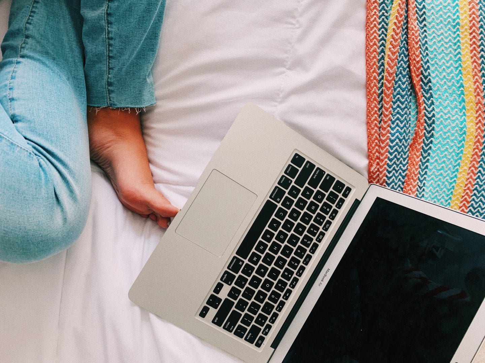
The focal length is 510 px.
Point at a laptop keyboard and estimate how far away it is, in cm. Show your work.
Position in the image: (275, 251)
Endpoints: (227, 332), (322, 168)
Size in the image = √((322 − 227)² + (332 − 168)²) = 190 px
True size ≈ 27.5 cm
Distance from the camera = focal length × true size / size in the image = 510 × 27.5 / 190 = 73.8 cm
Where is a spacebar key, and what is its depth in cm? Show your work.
Position in the image: (256, 229)
Endpoints: (240, 256), (272, 202)
Size in the image = √((272 − 240)² + (256 − 202)²) = 63 px
True size ≈ 9.1 cm
Distance from the camera = focal length × true size / size in the image = 510 × 9.1 / 63 = 73.7 cm
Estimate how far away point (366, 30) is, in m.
0.774
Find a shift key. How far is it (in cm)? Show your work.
Position in the image: (223, 312)
Endpoints: (216, 324), (230, 299)
Size in the image = √((230 − 216)² + (324 − 299)²) = 29 px
True size ≈ 4.2 cm
Distance from the camera = focal length × true size / size in the image = 510 × 4.2 / 29 = 73.9 cm
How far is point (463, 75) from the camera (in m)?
0.765
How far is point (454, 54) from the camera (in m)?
0.768
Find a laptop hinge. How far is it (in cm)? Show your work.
Position in the image: (314, 274)
Endpoints: (273, 348), (358, 200)
Size in the image = √((358 − 273)² + (348 − 200)²) = 171 px
True size ≈ 25.0 cm
Distance from the camera = focal length × true size / size in the image = 510 × 25.0 / 171 = 74.6 cm
